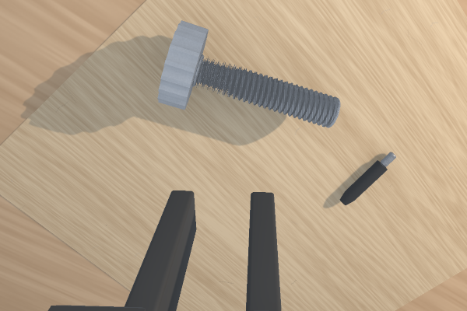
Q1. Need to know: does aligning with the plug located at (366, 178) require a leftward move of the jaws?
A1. No.

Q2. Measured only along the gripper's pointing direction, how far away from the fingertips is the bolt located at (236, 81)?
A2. Approximately 105 mm.

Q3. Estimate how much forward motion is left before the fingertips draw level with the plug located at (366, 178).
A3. Approximately 132 mm.

